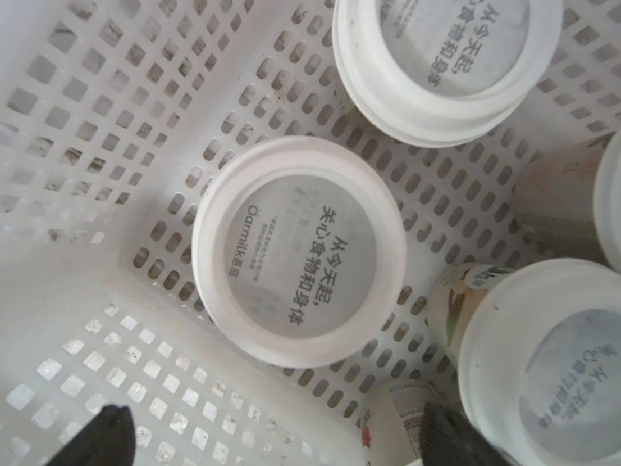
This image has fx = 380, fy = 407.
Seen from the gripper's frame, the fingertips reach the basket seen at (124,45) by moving 5.4 centimetres left, 7.7 centimetres up and 7.5 centimetres forward.
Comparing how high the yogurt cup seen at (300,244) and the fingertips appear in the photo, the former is higher.
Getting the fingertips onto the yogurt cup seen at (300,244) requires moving 0.6 centimetres right, 2.6 centimetres up and 3.9 centimetres forward.
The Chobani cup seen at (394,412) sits 10.2 centimetres from the gripper's fingertips.
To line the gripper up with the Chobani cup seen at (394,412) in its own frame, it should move 5.2 centimetres right and 6.9 centimetres down.
